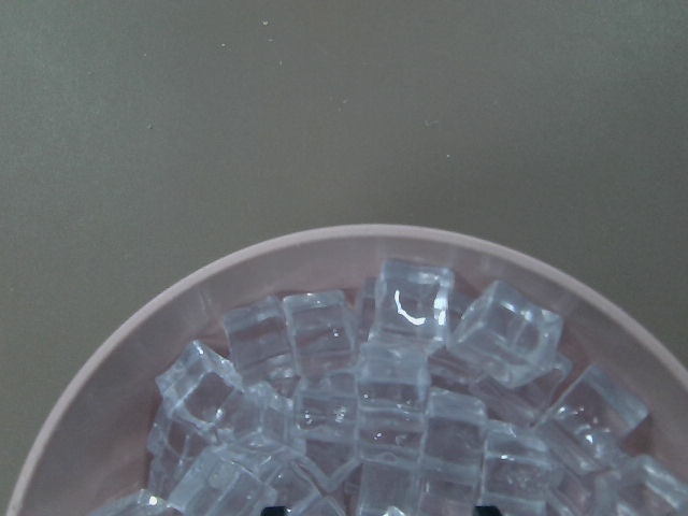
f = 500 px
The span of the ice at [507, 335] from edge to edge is 0.031 metres.
